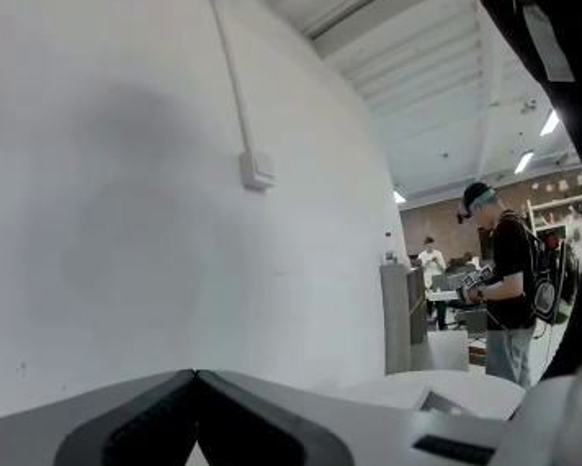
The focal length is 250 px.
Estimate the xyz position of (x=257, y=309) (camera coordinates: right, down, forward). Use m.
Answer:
(-0.072, 0.181, 0.568)

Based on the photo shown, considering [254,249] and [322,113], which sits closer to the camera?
[254,249]

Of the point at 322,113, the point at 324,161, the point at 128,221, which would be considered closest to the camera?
the point at 128,221

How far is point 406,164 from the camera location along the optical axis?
4314mm

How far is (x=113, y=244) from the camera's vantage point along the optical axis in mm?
323

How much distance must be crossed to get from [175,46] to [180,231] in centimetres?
52.6

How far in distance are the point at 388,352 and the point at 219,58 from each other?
154.3 centimetres

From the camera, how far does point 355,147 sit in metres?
1.58

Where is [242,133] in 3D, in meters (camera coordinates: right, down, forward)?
(-0.122, -0.280, 0.665)

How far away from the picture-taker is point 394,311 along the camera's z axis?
1.34 meters

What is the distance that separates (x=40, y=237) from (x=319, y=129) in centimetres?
114.2

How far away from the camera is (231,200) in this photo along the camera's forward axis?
22.29 inches

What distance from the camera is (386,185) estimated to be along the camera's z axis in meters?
2.09

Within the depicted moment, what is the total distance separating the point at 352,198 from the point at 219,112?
825 mm

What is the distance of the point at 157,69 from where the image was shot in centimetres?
46.9

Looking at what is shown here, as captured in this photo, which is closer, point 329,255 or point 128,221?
point 128,221

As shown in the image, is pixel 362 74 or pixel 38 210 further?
pixel 362 74

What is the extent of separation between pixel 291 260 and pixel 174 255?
37.6 centimetres

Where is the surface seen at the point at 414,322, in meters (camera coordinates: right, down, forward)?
(0.788, 0.531, 1.529)

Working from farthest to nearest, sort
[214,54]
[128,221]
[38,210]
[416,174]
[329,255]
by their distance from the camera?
[416,174], [329,255], [214,54], [128,221], [38,210]

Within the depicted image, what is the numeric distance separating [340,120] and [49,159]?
1.53m

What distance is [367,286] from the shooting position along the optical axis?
3.961ft

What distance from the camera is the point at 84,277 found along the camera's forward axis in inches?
10.79
